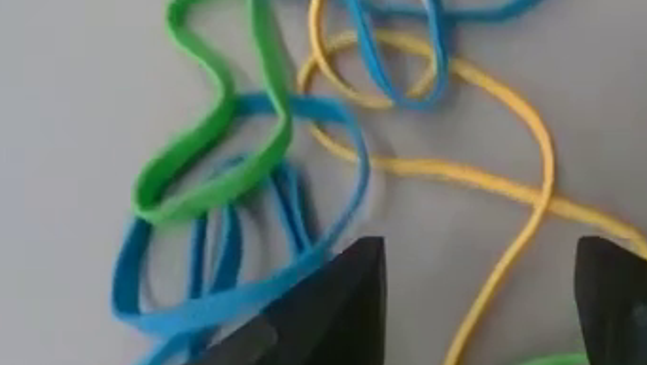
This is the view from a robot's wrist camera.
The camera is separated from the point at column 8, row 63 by 173 mm.
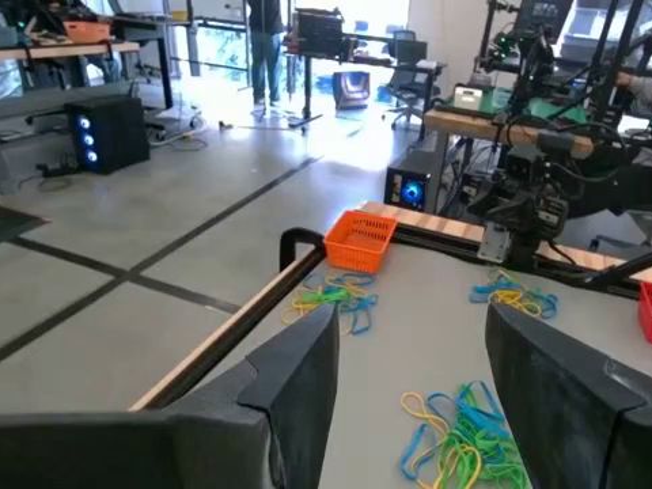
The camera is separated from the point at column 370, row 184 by 3313 mm.
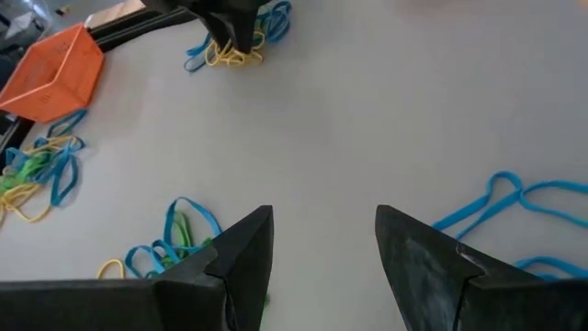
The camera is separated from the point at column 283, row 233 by 239 mm.
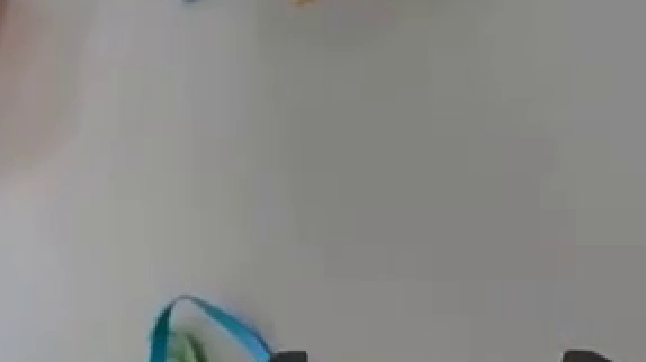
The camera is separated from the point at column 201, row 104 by 370 mm.
